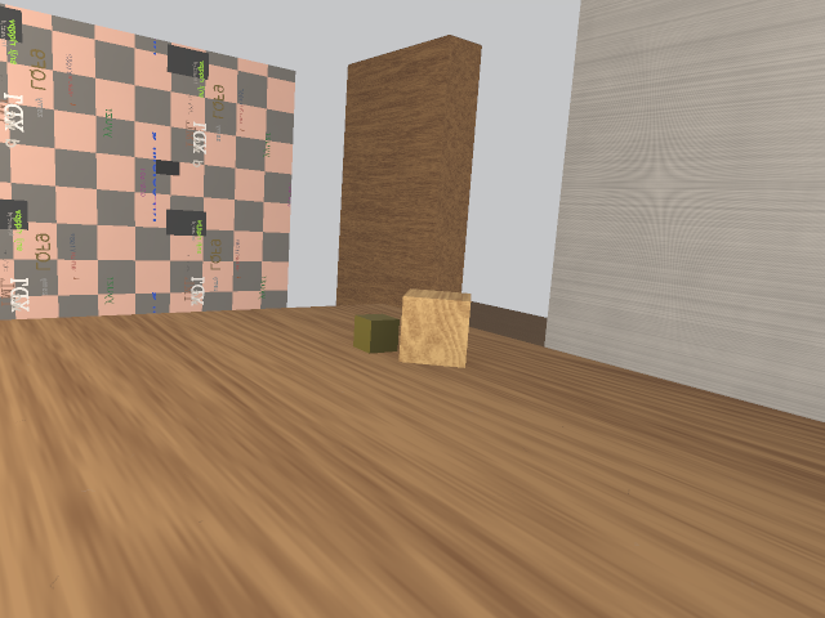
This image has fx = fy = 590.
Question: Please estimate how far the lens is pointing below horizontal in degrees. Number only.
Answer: 9

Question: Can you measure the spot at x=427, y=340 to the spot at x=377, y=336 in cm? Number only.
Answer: 4.8

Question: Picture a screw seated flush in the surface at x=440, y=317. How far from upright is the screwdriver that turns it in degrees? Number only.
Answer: 90

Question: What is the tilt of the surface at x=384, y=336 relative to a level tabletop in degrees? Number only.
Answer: 90

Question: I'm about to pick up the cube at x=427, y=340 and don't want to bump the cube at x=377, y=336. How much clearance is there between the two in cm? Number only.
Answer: 0.6

